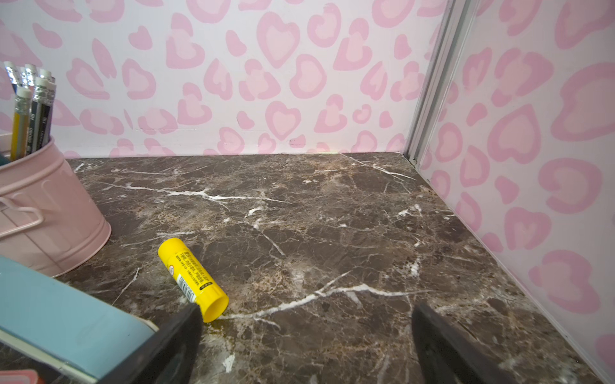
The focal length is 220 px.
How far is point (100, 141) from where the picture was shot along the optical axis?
0.446 meters

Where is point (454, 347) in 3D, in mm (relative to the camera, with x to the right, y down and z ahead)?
(48, 47, 69)

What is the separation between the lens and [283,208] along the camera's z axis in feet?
1.055

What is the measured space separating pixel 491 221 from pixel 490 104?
6.69 inches

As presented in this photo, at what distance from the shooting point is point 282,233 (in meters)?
0.283

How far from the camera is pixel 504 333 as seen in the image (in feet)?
0.643

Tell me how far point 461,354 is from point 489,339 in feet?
0.614

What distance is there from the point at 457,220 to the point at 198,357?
346mm

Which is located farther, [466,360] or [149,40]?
[149,40]

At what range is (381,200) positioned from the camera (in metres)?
0.342

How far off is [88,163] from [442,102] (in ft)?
2.267

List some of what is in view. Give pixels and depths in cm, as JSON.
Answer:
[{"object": "grey-blue stapler", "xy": [66, 316], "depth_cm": 14.6}, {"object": "yellow glue stick", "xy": [193, 278], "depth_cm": 20.2}]

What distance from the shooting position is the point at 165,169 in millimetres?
395

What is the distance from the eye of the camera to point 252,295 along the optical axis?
0.217m

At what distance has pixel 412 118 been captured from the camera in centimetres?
47.1

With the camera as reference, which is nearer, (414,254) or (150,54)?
(414,254)

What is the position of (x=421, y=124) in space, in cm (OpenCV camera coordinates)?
(24.7, -13.4, 45.6)

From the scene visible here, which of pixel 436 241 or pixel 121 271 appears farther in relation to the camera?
pixel 436 241
